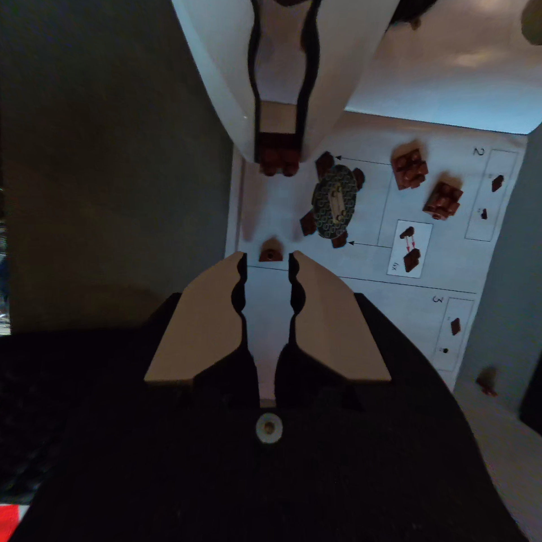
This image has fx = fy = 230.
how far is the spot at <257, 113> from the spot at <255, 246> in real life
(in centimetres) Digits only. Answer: 7.8
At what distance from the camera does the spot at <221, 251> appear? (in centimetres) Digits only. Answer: 14.9
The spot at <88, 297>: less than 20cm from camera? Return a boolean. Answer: True
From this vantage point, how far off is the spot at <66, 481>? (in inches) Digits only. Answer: 1.8
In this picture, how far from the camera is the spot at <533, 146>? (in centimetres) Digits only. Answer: 13.9
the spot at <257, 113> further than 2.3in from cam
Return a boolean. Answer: True
